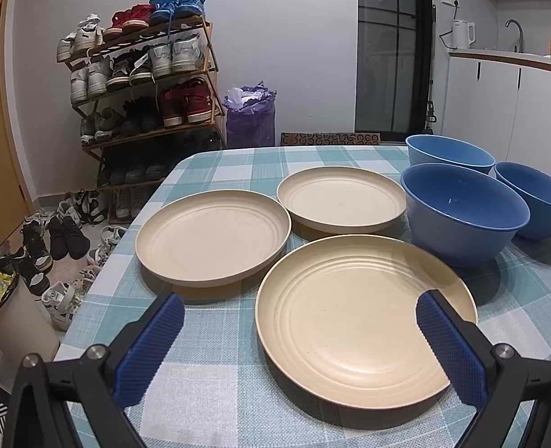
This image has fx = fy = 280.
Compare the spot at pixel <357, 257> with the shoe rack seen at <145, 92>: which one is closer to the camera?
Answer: the spot at pixel <357, 257>
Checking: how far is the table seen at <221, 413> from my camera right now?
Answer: approx. 6.6 inches
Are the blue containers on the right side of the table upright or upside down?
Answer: They are upright, with their open sides facing up.
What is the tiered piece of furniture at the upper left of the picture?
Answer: A shoe rack
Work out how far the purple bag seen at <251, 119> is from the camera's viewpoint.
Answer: approx. 36.8 inches
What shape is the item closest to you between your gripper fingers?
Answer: It is round.
